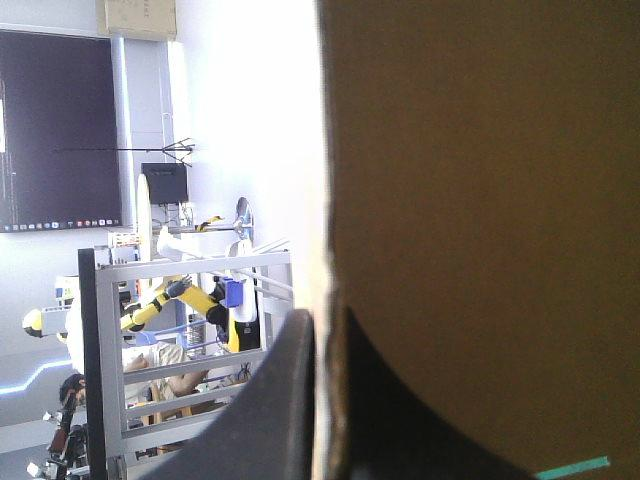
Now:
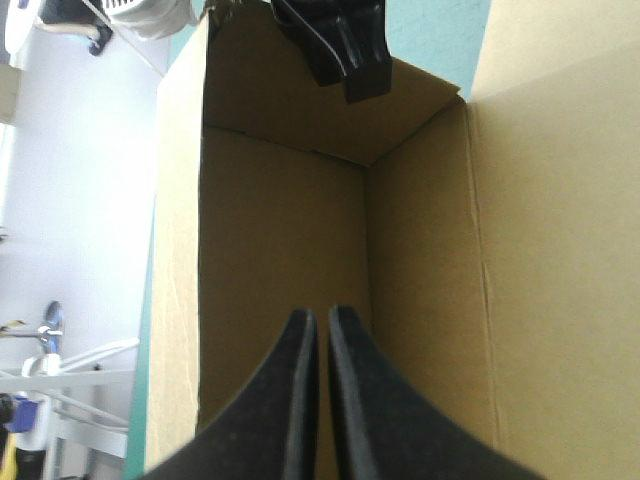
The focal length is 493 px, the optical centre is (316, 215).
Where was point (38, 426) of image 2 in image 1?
[245, 301]
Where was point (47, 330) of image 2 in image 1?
[240, 223]
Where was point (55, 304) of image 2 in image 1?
[243, 200]
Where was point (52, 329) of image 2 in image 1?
[244, 222]
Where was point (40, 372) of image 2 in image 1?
[239, 255]
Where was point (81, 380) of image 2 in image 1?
[273, 260]
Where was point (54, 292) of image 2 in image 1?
[240, 190]
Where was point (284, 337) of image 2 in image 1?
on the gripper
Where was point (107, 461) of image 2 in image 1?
hidden
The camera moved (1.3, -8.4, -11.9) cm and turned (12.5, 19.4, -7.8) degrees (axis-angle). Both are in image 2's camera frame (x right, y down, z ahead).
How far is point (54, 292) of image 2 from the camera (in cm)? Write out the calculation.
Match in image 1: (240, 190)
Lens distortion: small
Corrected for the turn = (240, 190) rotated by (-12.5, -19.4, 7.8) degrees = (47, 279)
Disparity in y = 279 - 292 = -13 px
Pixels from centre = 279 - 215 = 64 px
Depth = (focal length × move down - pixels from centre × move ahead) / disparity = (493 × (-8.4) - 64 × (-11.9)) / (-13) = (-4141.2 - (-761.6)) / (-13) = -3379.6 / (-13) = 260.0 cm
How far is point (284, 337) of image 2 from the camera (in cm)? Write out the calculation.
Match in image 1: it moves with the camera, so can't triangulate
Depth ≈ 10.0 cm
